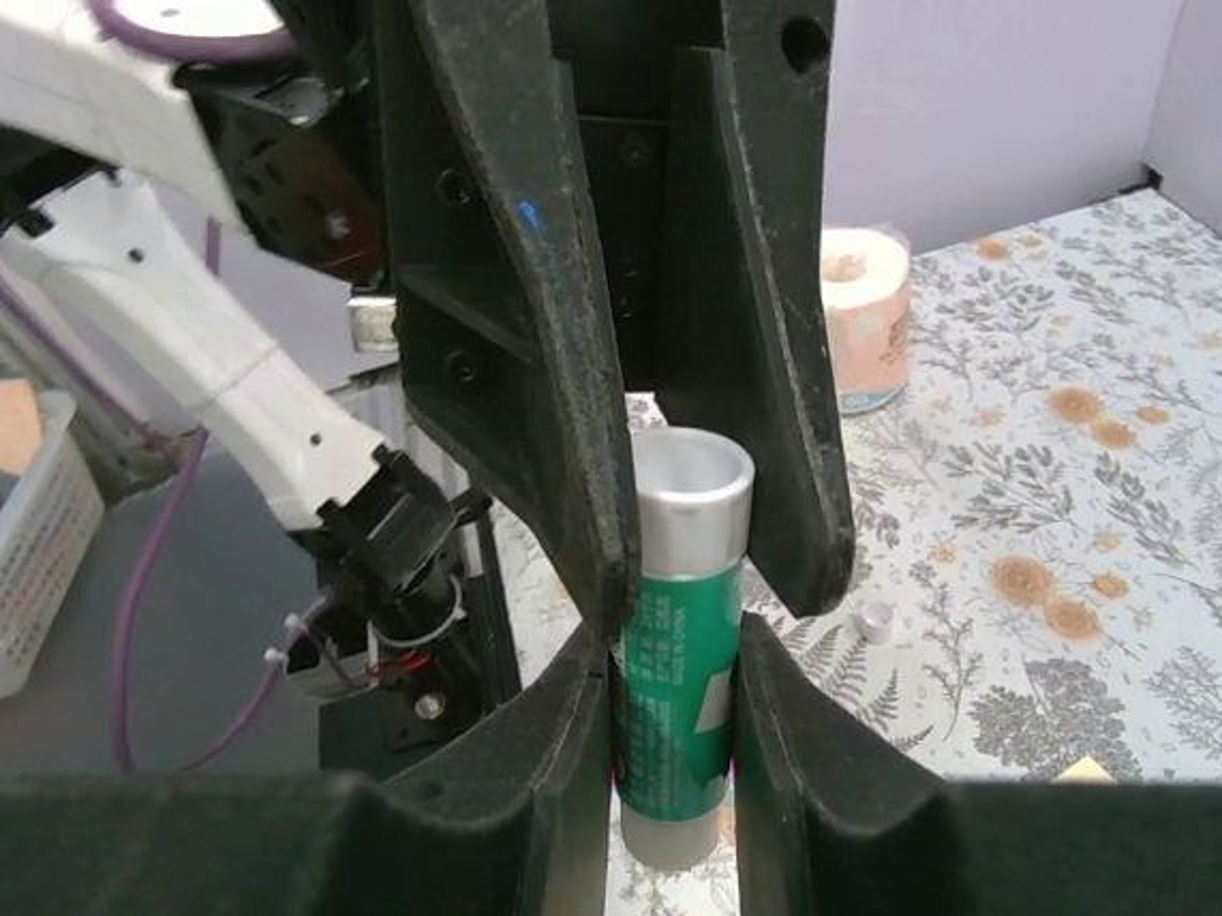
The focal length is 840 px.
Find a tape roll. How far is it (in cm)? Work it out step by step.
Pixel: (863, 262)
Edge pixels: (865, 230), (865, 411)
Span in pixels = 411 - 230 = 181 px
Real span ~ 13.9 cm
Depth = focal length * real span / span in pixels = 840 * 13.9 / 181 = 64.5 cm
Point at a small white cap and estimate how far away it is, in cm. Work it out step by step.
Pixel: (673, 846)
Edge pixels: (623, 838), (717, 840)
Span in pixels = sqrt((717 - 623)**2 + (840 - 838)**2) = 94 px
Real span ~ 1.5 cm
Depth = focal length * real span / span in pixels = 840 * 1.5 / 94 = 13.4 cm
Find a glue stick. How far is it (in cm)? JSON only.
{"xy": [696, 476], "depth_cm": 10.7}
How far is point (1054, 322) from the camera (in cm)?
72.0
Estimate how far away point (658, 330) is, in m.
0.144
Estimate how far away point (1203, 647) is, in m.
0.507
